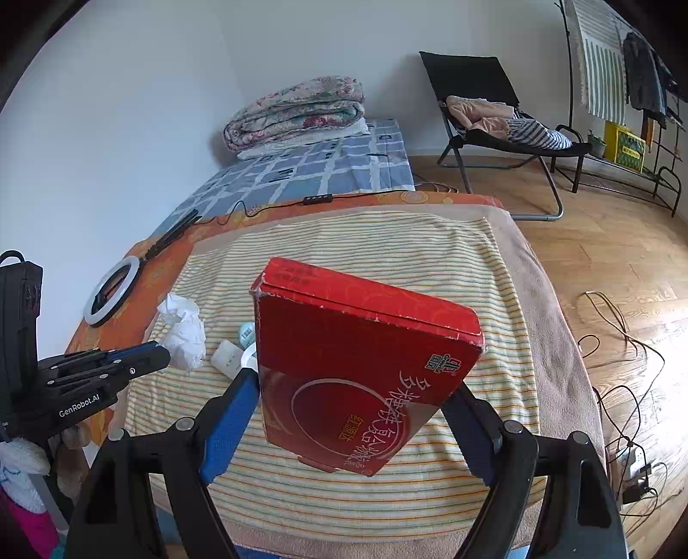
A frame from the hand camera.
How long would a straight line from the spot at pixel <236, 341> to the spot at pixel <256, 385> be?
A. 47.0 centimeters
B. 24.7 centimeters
B. 24.7 centimeters
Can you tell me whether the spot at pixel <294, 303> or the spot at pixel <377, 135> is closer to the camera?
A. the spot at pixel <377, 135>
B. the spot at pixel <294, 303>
B. the spot at pixel <294, 303>
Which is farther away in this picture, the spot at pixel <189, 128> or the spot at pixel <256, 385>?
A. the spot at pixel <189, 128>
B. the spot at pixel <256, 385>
A. the spot at pixel <189, 128>
